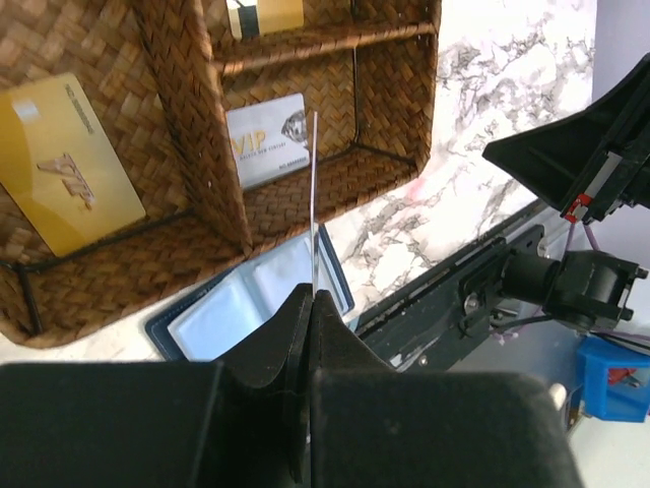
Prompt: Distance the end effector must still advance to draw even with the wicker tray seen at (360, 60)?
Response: ~8.6 inches

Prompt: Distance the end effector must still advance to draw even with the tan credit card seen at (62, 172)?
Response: ~3.4 inches

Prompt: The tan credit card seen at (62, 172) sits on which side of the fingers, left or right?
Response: left

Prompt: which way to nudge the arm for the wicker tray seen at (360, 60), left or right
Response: right

